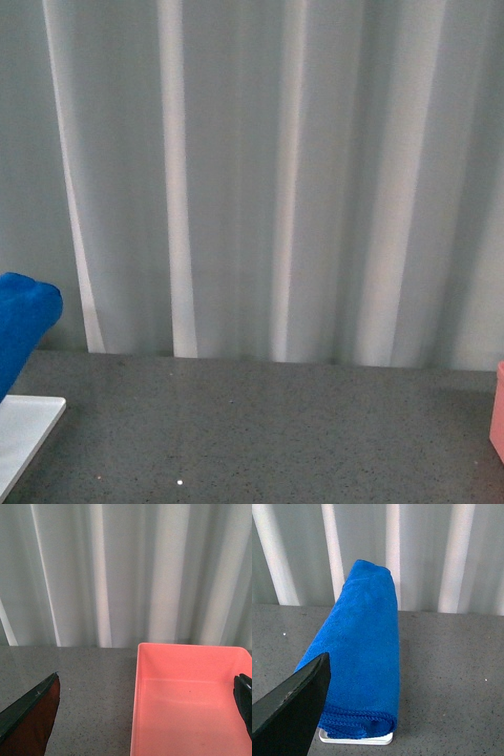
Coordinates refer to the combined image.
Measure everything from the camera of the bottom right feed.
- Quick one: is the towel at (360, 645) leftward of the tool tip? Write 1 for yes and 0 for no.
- 1
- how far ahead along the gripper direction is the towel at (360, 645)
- 188 millimeters
